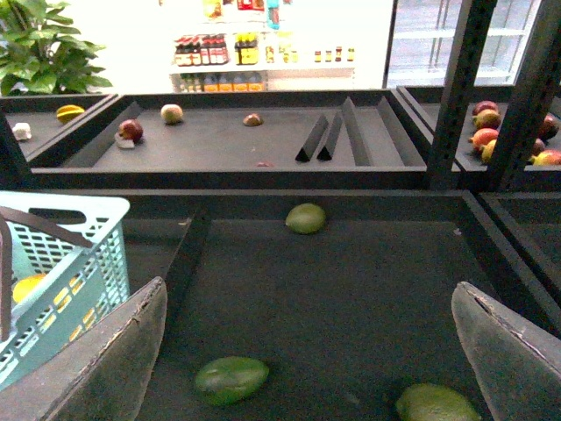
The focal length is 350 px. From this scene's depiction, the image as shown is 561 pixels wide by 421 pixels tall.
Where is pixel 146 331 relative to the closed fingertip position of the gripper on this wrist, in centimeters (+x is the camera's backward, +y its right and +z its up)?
(1.6, -4.1, -0.6)

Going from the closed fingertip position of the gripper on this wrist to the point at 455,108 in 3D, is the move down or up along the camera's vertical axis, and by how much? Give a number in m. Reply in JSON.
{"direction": "up", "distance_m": 0.242}

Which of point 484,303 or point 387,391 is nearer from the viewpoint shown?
point 484,303

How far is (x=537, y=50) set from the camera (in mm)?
612

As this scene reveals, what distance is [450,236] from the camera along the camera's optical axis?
77.9 cm

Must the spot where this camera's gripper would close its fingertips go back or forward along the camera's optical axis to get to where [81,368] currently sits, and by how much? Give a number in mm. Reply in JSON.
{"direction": "back", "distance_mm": 35}

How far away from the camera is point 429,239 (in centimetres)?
77.1

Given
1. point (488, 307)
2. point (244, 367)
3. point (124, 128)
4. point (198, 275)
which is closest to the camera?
point (488, 307)

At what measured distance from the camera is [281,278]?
2.232 feet

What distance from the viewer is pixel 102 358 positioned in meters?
0.07

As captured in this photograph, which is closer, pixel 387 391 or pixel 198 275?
pixel 387 391

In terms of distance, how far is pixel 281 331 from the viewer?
57.2cm

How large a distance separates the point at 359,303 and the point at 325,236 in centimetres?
20.1

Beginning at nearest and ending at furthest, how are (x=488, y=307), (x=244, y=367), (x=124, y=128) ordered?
(x=488, y=307), (x=244, y=367), (x=124, y=128)

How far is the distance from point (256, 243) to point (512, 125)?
0.59 m

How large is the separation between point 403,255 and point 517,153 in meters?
0.34

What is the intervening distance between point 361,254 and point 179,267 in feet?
1.21

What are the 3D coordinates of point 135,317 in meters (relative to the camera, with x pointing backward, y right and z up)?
(-0.080, -0.033, -0.024)

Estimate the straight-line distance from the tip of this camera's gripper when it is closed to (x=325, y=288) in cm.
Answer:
56.8

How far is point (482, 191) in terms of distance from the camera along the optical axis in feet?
2.73

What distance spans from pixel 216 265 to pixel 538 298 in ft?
1.84

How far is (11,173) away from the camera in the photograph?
85.1 centimetres

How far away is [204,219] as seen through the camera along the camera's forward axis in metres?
0.81

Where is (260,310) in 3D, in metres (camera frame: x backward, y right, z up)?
(-0.613, -0.035, -0.169)

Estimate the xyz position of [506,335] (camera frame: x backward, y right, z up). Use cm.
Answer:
(-7.8, 5.1, -2.7)

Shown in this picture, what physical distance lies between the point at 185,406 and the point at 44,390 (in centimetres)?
46.8

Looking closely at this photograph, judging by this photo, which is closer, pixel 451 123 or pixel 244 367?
pixel 244 367
